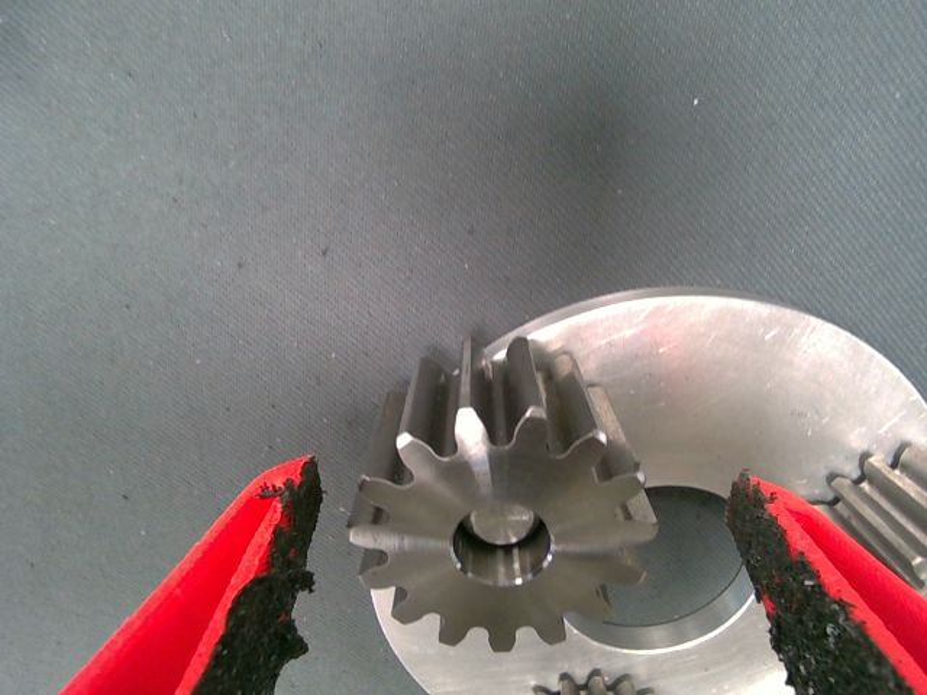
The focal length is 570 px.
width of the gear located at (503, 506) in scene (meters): 0.047
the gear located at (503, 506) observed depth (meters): 0.089
